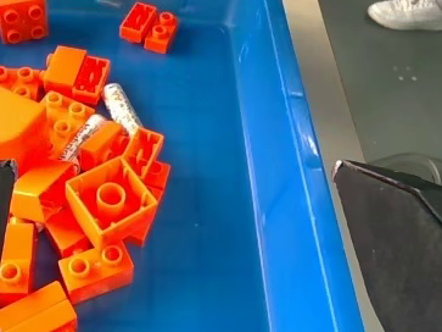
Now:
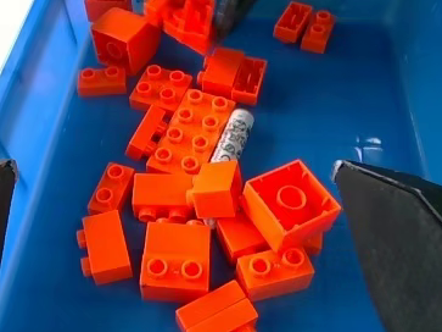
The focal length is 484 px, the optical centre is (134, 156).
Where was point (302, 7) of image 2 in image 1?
[146, 8]
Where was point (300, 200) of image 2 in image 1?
[119, 198]
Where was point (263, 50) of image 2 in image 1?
[107, 49]
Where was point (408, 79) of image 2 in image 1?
[240, 81]
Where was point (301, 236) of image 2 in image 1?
[118, 233]
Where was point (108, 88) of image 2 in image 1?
out of view
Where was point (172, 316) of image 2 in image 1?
out of view
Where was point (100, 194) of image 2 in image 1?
out of view
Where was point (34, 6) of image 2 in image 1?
out of view
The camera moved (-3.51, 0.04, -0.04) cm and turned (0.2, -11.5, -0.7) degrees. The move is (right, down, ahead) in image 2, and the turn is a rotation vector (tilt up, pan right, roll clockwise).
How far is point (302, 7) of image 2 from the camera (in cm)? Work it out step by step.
In image 1: (146, 8)
Lens distortion: small
Corrected for the turn = (146, 8) rotated by (-0.2, 11.5, 0.7) degrees = (247, 7)
Disparity in x = 247 − 302 = -55 px
Pixels from centre = 247 − 134 = 113 px
Depth = (focal length × move right − pixels from centre × move ahead) ÷ disparity = (484 × (-3.51) − 113 × (-0.04)) ÷ (-55) = (-1698.84 − (-4.52)) ÷ (-55) = -1694.32 ÷ (-55) = 30.8 cm
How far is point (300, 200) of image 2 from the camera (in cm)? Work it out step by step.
In image 1: (119, 198)
Lens distortion: small
Corrected for the turn = (119, 198) rotated by (-0.2, 11.5, 0.7) degrees = (216, 201)
Disparity in x = 216 − 300 = -84 px
Pixels from centre = 216 − 134 = 82 px
Depth = (focal length × move right − pixels from centre × move ahead) ÷ disparity = (484 × (-3.51) − 82 × (-0.04)) ÷ (-84) = (-1698.84 − (-3.28)) ÷ (-84) = -1695.56 ÷ (-84) = 20.2 cm
